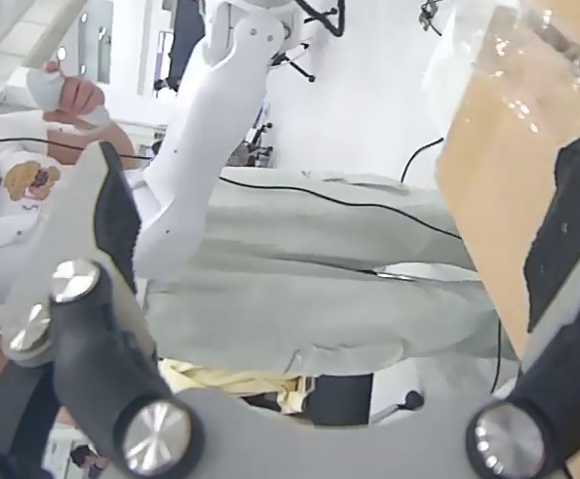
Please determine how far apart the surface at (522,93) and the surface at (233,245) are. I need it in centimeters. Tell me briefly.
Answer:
Approximately 66.5 centimeters.
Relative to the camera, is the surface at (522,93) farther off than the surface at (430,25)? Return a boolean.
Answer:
False
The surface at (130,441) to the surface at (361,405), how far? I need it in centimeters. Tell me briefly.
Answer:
About 118.8 centimeters apart.
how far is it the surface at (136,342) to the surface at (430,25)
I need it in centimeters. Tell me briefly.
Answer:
~201.6 centimeters
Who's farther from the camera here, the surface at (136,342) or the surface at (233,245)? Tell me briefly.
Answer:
The surface at (233,245), by depth.
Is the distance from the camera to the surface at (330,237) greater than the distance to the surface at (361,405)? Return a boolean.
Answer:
False
